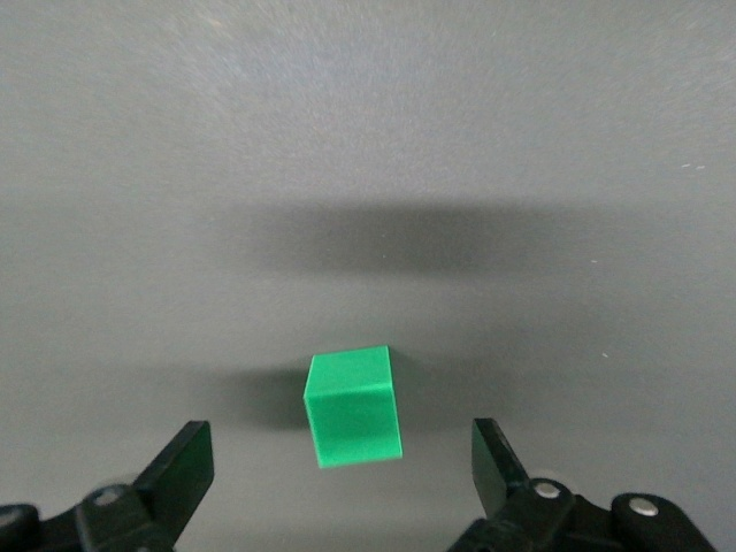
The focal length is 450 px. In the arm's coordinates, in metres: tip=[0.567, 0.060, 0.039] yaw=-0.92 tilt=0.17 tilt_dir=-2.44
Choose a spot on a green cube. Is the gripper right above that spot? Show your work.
Green cube: pixel (349, 393)
Spot straight below the gripper: (345, 428)
Offset right in the image: about 0.002 m
Offset up in the image: about 0.016 m
Image right, in the arm's axes = (cos(yaw), sin(yaw)) = (cos(-0.92), sin(-0.92)) = (0.606, -0.796)
Image up, in the arm's axes = (-sin(yaw), cos(yaw)) = (0.796, 0.606)
Move = offset right * image right + offset up * image up = 0.002 * (0.606, -0.796) + 0.016 * (0.796, 0.606) = (0.014, 0.008) m
Target = tip + move = (0.567, 0.060) + (0.014, 0.008) = (0.581, 0.068) m
Length of the move = sqrt(0.014^2 + 0.008^2) = 0.016 m
Lined up (within 0.02 m)? 0.016 < 0.02, so yes
